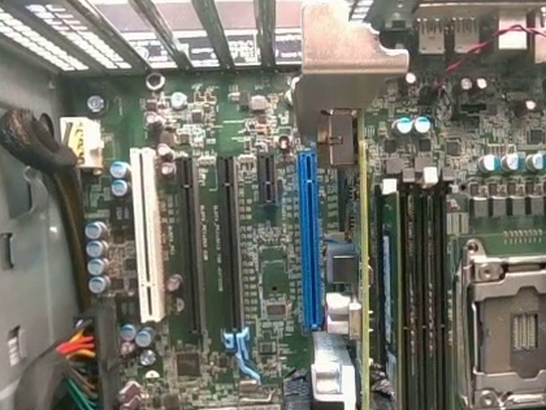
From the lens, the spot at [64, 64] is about 25 centimeters away.
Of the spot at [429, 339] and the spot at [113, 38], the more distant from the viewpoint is the spot at [429, 339].
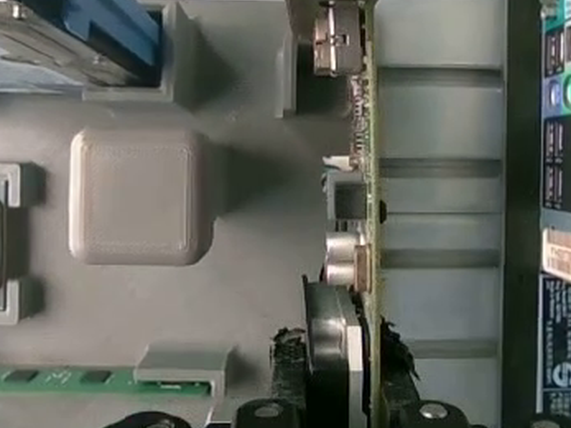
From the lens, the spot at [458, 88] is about 28 centimeters away.
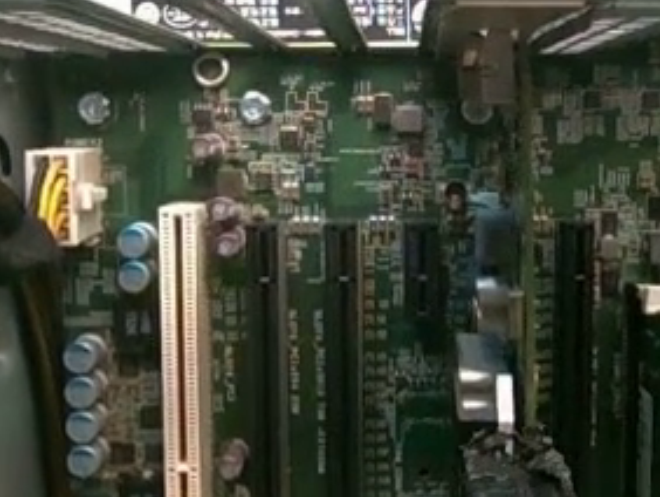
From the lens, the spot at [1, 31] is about 19 centimeters away.
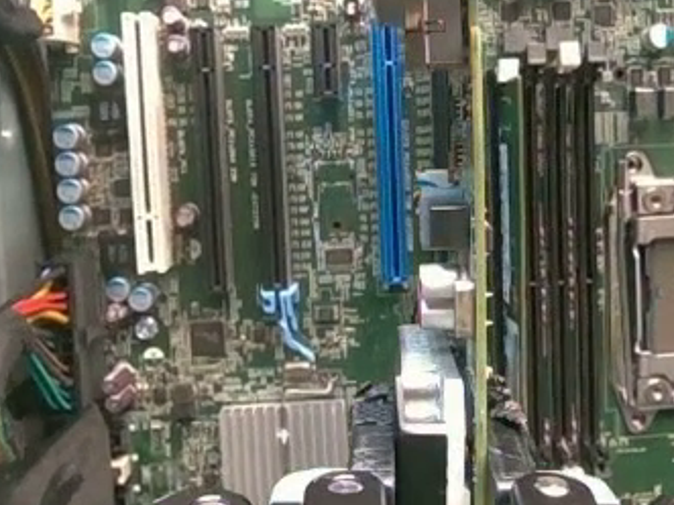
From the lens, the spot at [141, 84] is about 27 centimeters away.
